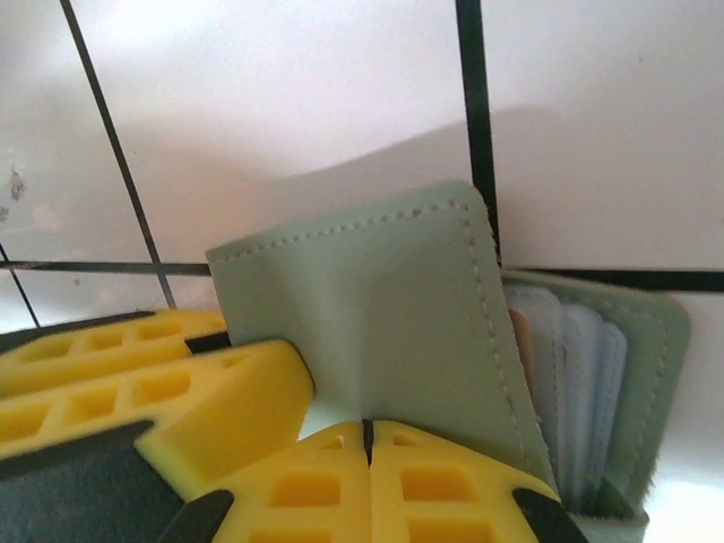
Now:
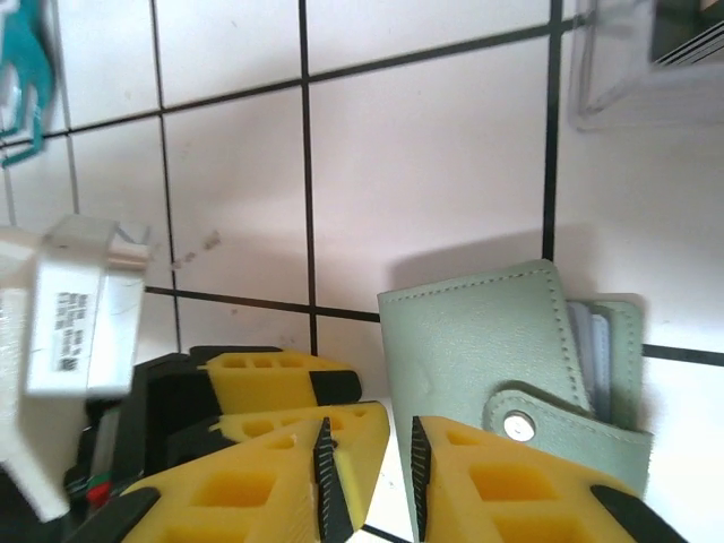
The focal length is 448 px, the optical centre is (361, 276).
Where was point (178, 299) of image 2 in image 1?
[14, 272]
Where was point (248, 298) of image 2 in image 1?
[84, 261]
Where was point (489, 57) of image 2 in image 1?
out of view
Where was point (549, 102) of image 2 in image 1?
out of view
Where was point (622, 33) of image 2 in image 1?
out of view
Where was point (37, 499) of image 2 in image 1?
out of view
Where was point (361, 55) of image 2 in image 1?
out of view
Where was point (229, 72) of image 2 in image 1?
out of view
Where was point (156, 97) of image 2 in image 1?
out of view
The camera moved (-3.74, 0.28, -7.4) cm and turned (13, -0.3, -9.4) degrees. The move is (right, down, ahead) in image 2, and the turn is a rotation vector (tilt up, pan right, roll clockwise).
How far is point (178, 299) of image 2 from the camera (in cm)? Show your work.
In image 1: (14, 272)
Lens distortion: small
With the camera's turn undone = (14, 272) rotated by (-13, 0.3, 9.4) degrees = (11, 317)
Shift in x = 11 - 178 = -167 px
Pixels from centre = 11 - 361 = -350 px
Depth = (focal length * move right - pixels from centre * move ahead) / shift = (448 * (-3.74) - (-350) * (-7.4)) / (-167) = (-1675.52 - 2590) / (-167) = -4265.52 / (-167) = 25.5 cm
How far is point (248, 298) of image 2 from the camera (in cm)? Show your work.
In image 1: (84, 261)
Lens distortion: small
With the camera's turn undone = (84, 261) rotated by (-13, 0.3, 9.4) degrees = (83, 318)
Shift in x = 83 - 248 = -165 px
Pixels from centre = 83 - 361 = -278 px
Depth = (focal length * move right - pixels from centre * move ahead) / shift = (448 * (-3.74) - (-278) * (-7.4)) / (-165) = (-1675.52 - 2057.2) / (-165) = -3732.72 / (-165) = 22.6 cm
